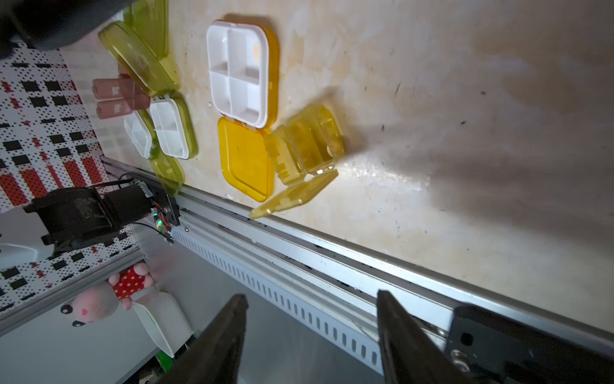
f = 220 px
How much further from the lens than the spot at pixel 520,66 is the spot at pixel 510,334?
Roughly 3.8 cm
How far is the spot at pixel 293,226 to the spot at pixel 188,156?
Roughly 16.0 cm
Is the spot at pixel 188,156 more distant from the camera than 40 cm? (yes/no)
No
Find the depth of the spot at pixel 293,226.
Roughly 21.8 cm
